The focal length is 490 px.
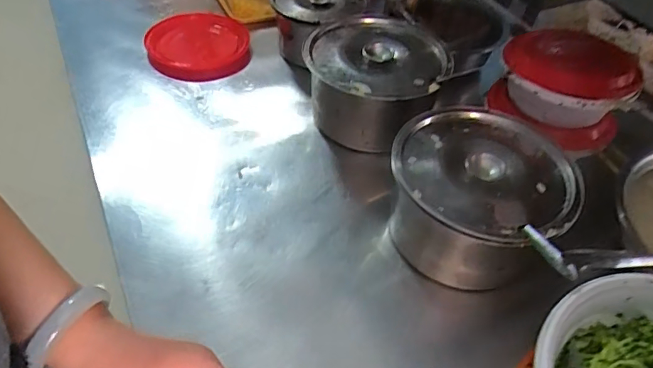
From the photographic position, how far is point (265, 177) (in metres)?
0.635

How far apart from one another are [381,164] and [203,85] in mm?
318

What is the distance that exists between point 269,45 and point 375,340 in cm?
63.0

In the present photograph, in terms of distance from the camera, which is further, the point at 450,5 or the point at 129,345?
the point at 450,5

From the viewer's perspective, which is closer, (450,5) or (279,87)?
(279,87)

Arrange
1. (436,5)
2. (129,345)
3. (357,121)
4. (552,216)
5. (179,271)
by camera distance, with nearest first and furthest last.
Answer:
(129,345)
(552,216)
(179,271)
(357,121)
(436,5)

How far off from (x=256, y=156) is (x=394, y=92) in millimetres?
211

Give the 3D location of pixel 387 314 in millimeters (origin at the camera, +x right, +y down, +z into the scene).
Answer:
(66, 140, 526)

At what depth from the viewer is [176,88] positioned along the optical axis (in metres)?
0.771

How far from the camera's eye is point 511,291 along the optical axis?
550 millimetres

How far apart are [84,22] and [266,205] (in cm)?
65.5

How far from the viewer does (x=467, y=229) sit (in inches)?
17.93

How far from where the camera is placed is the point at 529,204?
1.581ft

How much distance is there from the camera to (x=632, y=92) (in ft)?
1.895

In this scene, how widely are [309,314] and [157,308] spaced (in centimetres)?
15.5

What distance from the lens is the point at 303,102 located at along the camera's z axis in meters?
0.767

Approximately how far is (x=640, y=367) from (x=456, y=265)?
17.6 centimetres

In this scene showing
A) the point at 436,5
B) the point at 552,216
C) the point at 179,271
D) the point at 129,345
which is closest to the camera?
the point at 129,345

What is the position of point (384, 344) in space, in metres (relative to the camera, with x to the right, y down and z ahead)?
(0.060, 0.165, 0.505)

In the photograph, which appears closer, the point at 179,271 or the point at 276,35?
the point at 179,271

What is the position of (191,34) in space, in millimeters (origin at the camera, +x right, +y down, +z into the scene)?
(-245, -271, 903)

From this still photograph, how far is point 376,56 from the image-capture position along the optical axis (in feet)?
2.130

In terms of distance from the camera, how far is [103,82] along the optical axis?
2.559 feet
